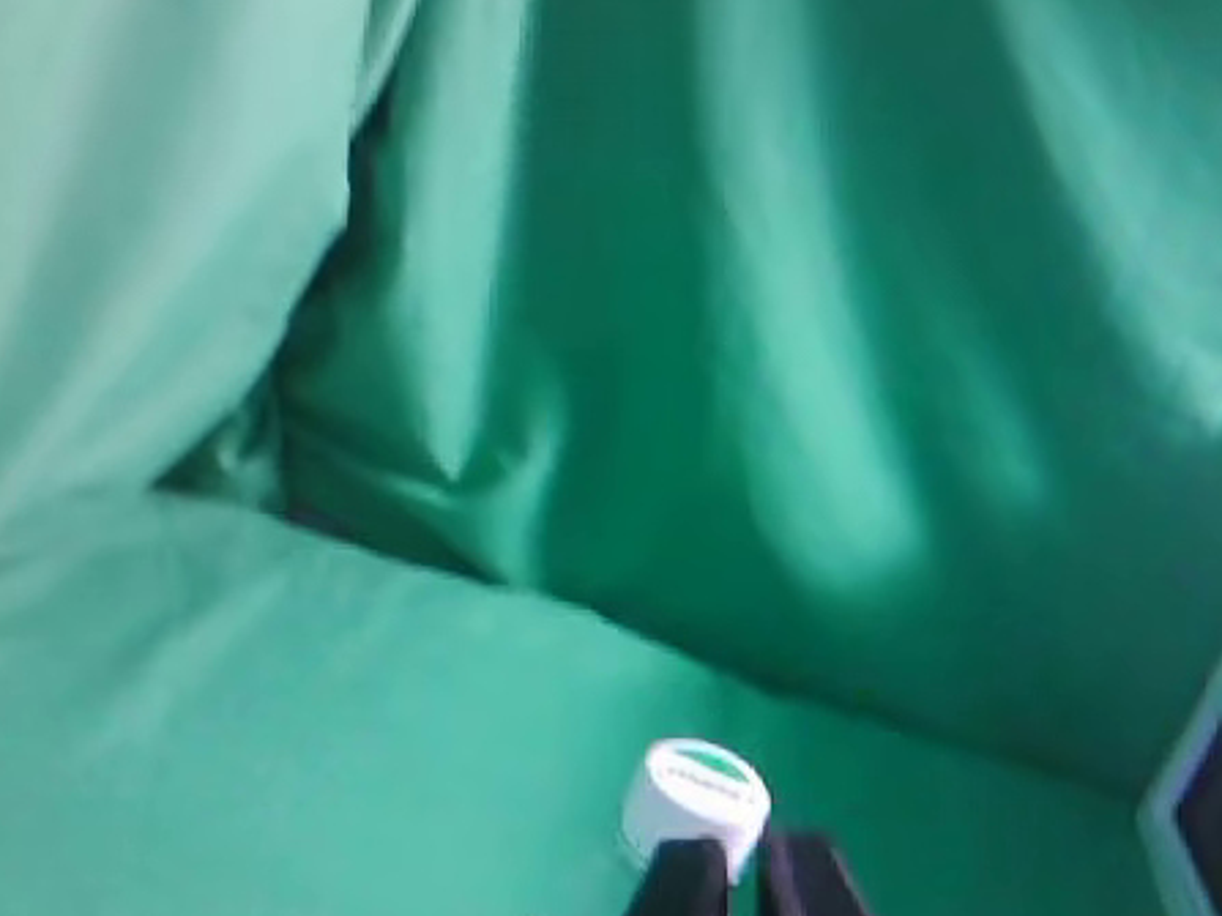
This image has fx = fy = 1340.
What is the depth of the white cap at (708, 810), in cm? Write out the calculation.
Real size ≈ 3.2 cm
Edge pixels: (628, 796), (767, 821)
Apparent size = √((767 − 628)² + (821 − 796)²) = 141 px
Distance = focal length × real size / apparent size = 1340 × 3.2 / 141 = 30.4 cm
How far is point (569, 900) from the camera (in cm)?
56.2
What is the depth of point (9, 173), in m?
0.519
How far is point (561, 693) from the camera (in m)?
0.722
